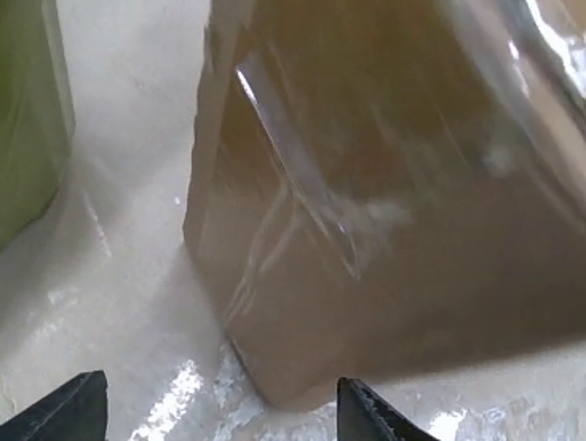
How far is it from the spot at (245, 376) over to the spot at (23, 131)? Measure in centimeters. A rough figure will do. Leave out the unit.
Answer: 14
Estimate depth: the spot at (253, 143). Measure in centimeters. A rough figure will do. Leave out the unit.
Answer: 16
Roughly how far is the spot at (376, 437) from the spot at (138, 160) in the actual scene? Measure in centimeters. A rough figure will do. Leave out the unit.
Answer: 23
The spot at (235, 96) vs the spot at (23, 131): is the first one nearer the camera? Reply YES or NO.
Answer: YES
Which is the closer of the two, the spot at (376, 437) or the spot at (245, 376)?
Answer: spot at (376, 437)
